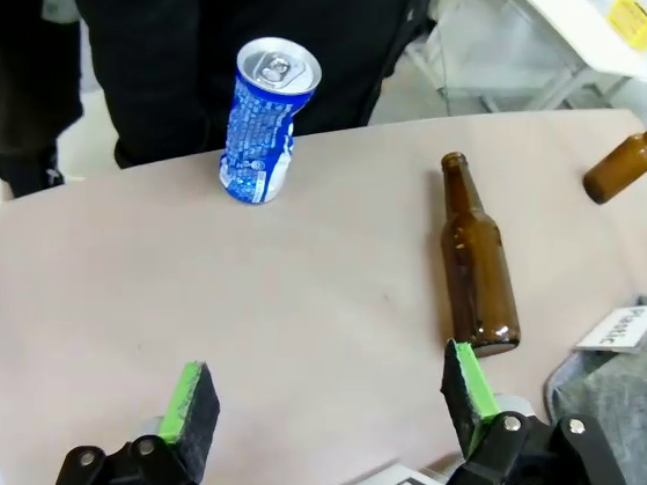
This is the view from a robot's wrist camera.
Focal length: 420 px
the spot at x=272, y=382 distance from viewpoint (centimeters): 27.6
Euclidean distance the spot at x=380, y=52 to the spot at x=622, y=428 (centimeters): 41.6
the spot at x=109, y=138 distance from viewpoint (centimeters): 129.8
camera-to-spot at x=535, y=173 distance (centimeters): 48.8
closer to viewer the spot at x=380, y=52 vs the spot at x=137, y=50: spot at x=137, y=50
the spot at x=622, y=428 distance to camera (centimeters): 25.6
